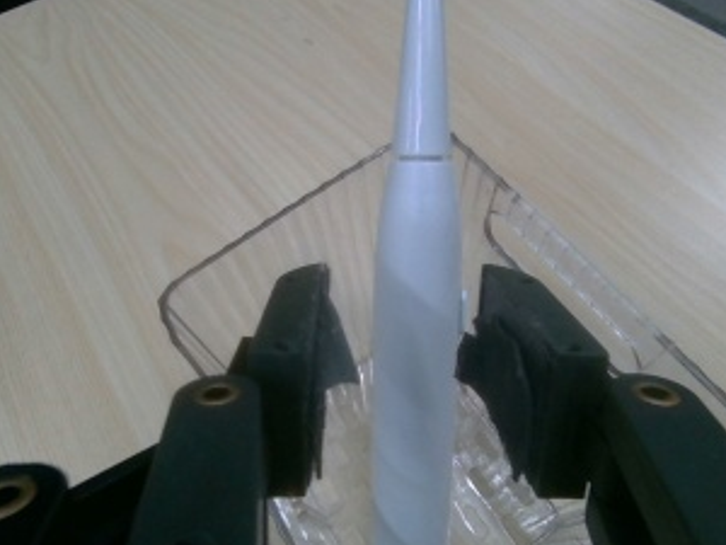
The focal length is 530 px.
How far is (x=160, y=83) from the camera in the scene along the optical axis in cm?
34.7

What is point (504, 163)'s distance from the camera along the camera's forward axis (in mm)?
291

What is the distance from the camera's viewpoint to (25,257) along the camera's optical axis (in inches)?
10.87

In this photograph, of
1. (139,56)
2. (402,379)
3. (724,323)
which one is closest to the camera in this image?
(402,379)

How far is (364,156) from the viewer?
300 mm

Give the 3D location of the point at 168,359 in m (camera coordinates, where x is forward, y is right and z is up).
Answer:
(0.240, -0.089, -0.040)

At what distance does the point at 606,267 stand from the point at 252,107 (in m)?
0.224

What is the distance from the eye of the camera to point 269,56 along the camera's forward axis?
35.4 centimetres

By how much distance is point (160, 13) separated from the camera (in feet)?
1.277

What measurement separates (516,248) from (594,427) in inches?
7.71

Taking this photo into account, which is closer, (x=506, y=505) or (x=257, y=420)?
(x=257, y=420)

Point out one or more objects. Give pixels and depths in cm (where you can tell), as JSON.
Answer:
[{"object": "white toothbrush", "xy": [412, 345], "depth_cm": 9.0}, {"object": "clear plastic tray", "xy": [569, 282]}]

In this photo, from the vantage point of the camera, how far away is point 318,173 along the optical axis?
0.968 ft

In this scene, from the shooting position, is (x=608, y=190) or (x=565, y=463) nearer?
(x=565, y=463)

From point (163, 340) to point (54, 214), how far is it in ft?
0.366

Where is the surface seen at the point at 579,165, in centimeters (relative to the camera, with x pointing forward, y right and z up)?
(28.7, 11.8, 5.8)

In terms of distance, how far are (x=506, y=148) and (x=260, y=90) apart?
0.159m

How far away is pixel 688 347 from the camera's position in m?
0.228
